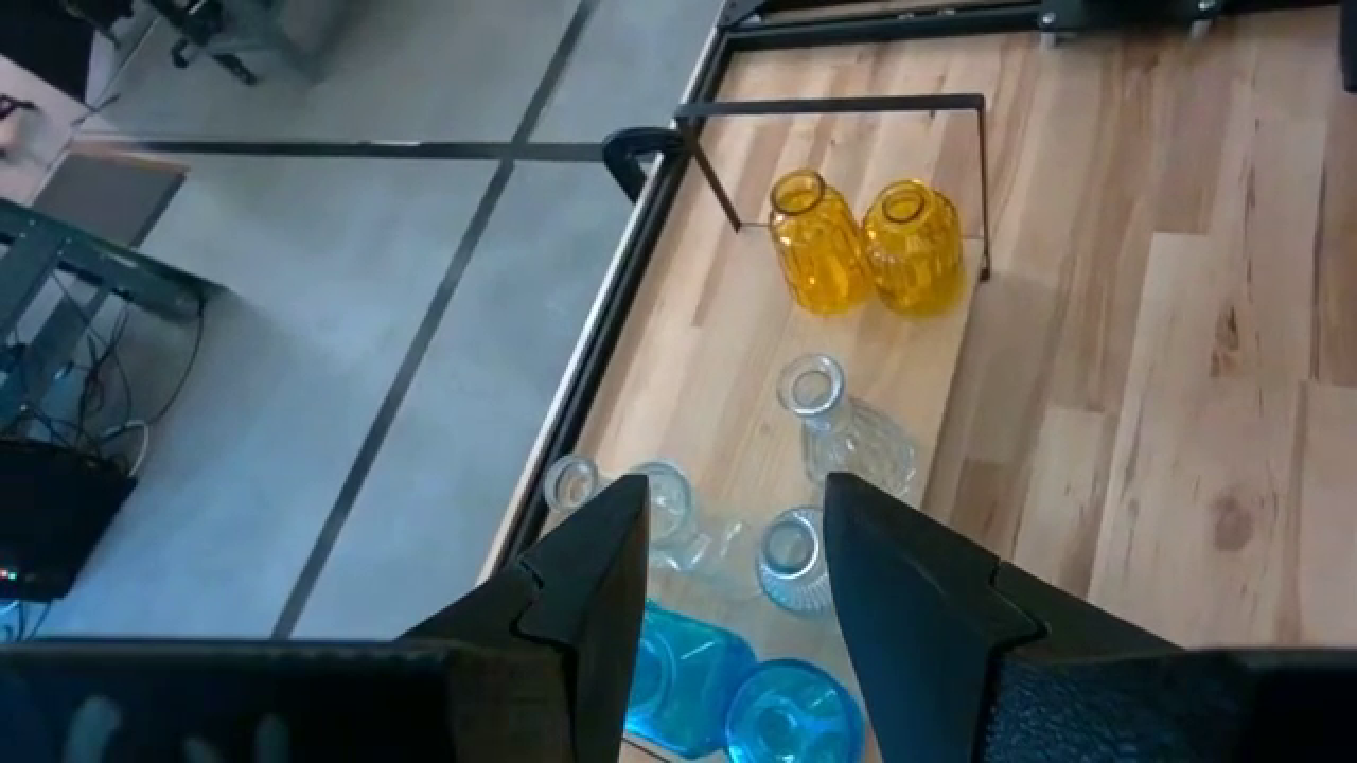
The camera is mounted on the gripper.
Would the yellow vase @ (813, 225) turn out narrow enough for fingers spreading to 0.1 m? Format: JSON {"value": true}
In the camera image, is the blue bottle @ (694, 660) up or down from the yellow vase? Format: JSON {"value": "down"}
